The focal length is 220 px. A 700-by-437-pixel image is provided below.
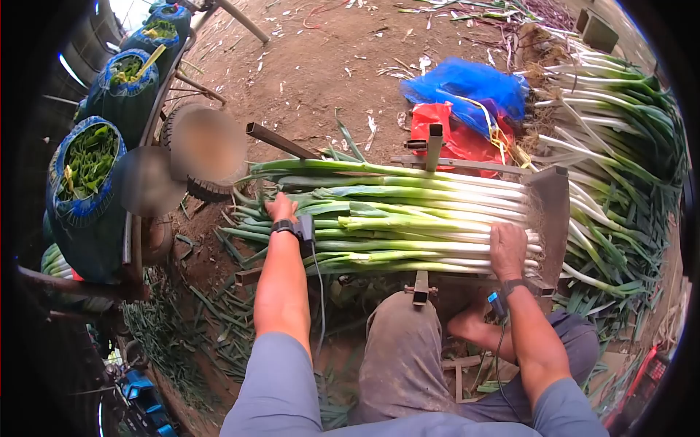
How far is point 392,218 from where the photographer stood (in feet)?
1.693

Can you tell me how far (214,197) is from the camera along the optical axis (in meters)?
0.730

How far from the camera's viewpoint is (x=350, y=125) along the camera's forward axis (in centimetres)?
82.1

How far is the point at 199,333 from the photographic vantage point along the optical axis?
101.4 centimetres

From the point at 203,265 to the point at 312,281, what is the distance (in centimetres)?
72.7

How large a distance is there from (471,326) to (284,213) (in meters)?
0.593

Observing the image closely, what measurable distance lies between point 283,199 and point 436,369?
50.9 centimetres

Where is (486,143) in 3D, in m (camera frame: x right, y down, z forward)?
(0.431, -0.274, 0.624)

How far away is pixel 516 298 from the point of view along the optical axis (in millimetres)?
352

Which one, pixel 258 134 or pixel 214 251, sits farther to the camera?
pixel 214 251

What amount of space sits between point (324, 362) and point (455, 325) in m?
0.546

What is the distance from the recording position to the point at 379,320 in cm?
37.4

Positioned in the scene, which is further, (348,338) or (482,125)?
(348,338)

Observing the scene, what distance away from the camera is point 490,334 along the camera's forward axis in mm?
457

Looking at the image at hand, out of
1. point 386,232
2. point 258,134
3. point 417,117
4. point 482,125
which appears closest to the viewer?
point 258,134

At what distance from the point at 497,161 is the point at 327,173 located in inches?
22.00

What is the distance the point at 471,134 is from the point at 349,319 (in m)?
0.795

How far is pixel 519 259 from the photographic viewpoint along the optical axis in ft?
1.348

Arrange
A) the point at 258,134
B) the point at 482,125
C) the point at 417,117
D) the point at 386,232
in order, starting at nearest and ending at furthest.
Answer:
the point at 258,134 < the point at 386,232 < the point at 482,125 < the point at 417,117

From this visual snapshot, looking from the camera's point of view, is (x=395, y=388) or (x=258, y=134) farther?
(x=258, y=134)

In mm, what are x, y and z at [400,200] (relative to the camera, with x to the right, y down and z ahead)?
(111, -65, 573)

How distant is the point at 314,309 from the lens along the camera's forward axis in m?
0.807

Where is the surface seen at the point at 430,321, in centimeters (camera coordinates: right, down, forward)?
(12.8, 16.9, 35.2)
